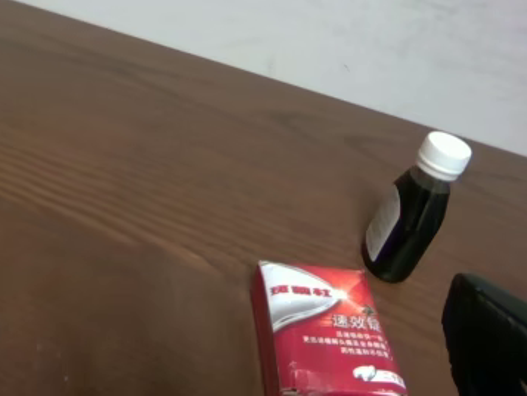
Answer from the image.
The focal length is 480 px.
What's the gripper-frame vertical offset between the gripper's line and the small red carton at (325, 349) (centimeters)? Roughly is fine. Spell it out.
down: fourteen centimetres

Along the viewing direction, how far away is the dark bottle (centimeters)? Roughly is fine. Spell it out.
thirty-three centimetres

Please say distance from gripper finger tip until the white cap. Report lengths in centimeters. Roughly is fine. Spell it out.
twenty-six centimetres

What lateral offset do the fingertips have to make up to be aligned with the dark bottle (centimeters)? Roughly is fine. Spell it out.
right: fourteen centimetres

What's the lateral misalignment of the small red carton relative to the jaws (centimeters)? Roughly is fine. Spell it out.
right: six centimetres

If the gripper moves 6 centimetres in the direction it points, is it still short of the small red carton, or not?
yes

